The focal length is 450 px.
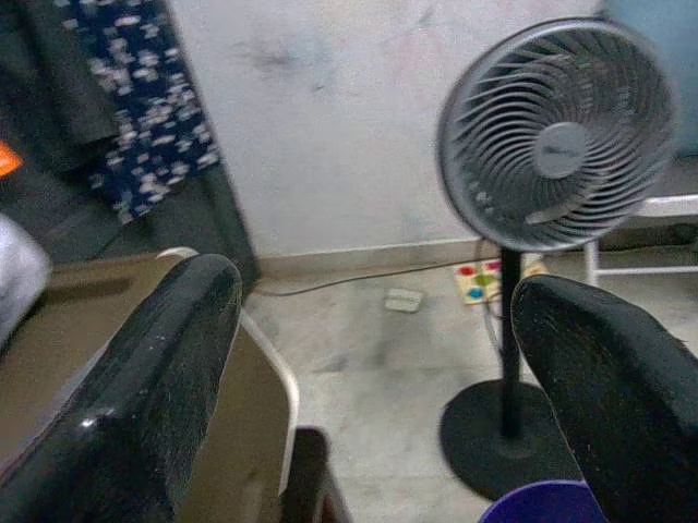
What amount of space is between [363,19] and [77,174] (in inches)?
30.41

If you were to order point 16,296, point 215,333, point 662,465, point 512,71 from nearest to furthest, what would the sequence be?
point 662,465, point 215,333, point 16,296, point 512,71

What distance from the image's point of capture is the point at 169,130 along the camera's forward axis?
3.334 feet

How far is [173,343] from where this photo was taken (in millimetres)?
66

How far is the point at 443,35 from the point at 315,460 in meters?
1.057

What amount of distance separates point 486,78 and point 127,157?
0.707m

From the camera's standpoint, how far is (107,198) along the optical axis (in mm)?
857

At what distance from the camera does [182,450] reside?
0.237ft

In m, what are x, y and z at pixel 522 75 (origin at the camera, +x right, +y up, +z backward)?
(0.185, 0.204, -0.475)

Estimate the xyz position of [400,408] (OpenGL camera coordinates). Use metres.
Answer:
(0.114, -0.333, -1.025)

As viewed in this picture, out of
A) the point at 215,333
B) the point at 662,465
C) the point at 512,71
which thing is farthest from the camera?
the point at 512,71

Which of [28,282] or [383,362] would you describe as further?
[383,362]

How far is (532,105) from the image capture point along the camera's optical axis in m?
0.486

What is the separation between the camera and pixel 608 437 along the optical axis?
71 millimetres

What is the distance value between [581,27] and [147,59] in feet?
2.829

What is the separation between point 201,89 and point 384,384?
951 millimetres

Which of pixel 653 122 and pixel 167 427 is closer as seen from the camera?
pixel 167 427

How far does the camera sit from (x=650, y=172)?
507mm

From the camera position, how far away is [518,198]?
1.750ft

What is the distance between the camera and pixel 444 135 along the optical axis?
19.69 inches

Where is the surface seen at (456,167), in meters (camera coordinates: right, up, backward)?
(0.122, 0.112, -0.513)

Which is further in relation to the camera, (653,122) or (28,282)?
(653,122)

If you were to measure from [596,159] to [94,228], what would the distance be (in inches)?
33.51
